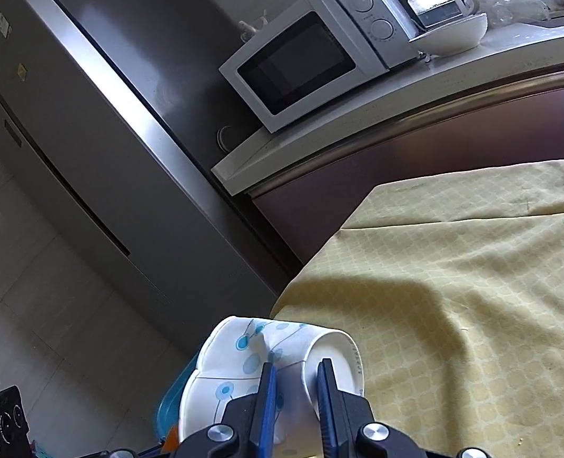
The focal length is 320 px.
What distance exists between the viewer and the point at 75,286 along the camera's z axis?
1247 mm

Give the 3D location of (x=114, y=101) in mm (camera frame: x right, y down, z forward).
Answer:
(-377, -308, 630)

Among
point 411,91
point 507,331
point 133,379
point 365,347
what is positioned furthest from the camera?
point 133,379

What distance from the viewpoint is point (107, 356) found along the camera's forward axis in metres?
1.258

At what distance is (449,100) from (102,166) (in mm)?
814

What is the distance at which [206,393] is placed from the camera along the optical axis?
0.436 feet

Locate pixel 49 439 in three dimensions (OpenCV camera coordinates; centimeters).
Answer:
(-104.7, 84.2, 90.9)

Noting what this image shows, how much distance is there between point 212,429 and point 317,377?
49 mm

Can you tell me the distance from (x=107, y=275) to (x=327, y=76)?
1.193m

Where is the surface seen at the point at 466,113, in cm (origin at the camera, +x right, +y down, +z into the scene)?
(28.2, -19.5, 42.8)

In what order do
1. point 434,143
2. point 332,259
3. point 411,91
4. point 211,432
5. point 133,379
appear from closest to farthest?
point 211,432 < point 332,259 < point 411,91 < point 434,143 < point 133,379

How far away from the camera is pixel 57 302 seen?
1169mm

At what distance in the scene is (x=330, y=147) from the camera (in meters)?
0.593

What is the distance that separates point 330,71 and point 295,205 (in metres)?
0.328

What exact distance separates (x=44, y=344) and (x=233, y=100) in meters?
1.240

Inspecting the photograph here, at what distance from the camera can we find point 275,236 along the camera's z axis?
851mm

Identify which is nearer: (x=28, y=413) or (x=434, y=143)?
(x=434, y=143)

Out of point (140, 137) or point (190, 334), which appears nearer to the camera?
point (140, 137)

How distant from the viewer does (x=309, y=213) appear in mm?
715

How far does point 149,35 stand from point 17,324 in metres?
1.227

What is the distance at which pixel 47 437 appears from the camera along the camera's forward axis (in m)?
0.909

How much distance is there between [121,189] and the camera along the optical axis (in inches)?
31.77

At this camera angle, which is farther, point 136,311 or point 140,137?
point 136,311
